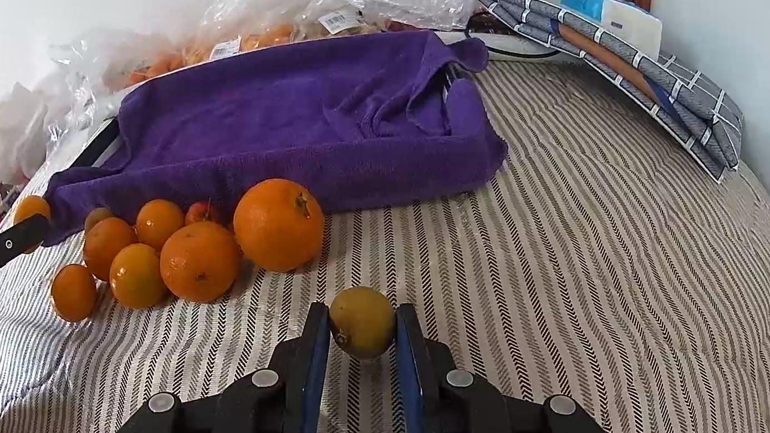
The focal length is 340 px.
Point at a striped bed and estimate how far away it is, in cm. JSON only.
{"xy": [605, 248], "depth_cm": 14.4}
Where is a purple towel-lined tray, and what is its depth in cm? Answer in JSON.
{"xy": [300, 110], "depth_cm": 26.2}
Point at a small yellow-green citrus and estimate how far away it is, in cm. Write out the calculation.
Pixel: (362, 321)
Edges: (359, 286), (366, 359)
Size in the image = √((366 - 359)² + (359 - 286)²) = 73 px
Physical size ≈ 2.5 cm
Depth = focal length × physical size / size in the image = 340 × 2.5 / 73 = 11.6 cm
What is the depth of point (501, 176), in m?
0.189
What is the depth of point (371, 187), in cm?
17.2
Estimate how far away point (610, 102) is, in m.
0.249
